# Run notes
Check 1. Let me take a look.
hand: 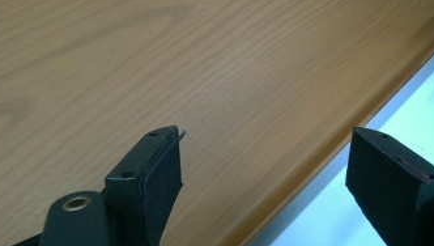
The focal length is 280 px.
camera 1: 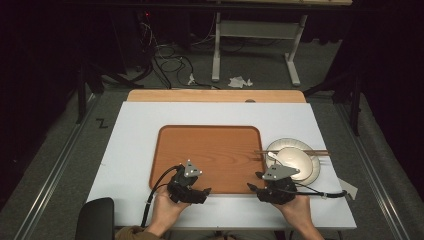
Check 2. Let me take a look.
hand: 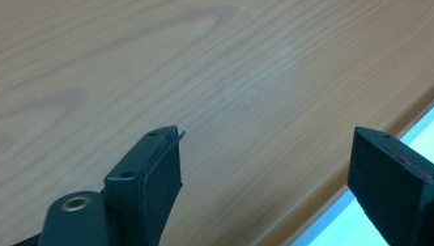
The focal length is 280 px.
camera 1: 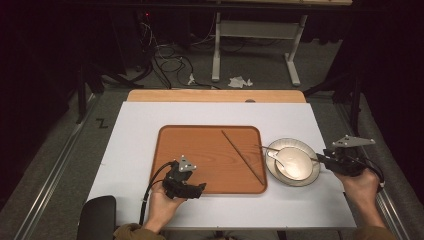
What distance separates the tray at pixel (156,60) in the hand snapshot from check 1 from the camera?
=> 15.9 cm
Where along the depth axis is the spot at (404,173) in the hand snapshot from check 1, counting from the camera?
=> 6.8 cm
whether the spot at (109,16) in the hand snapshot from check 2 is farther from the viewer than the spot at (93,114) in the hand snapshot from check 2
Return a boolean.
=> True
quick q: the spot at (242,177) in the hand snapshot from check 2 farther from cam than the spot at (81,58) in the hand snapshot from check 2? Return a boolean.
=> False
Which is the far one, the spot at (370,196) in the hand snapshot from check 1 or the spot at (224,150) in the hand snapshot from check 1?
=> The spot at (224,150) in the hand snapshot from check 1
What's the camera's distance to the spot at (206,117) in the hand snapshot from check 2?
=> 14.9 cm
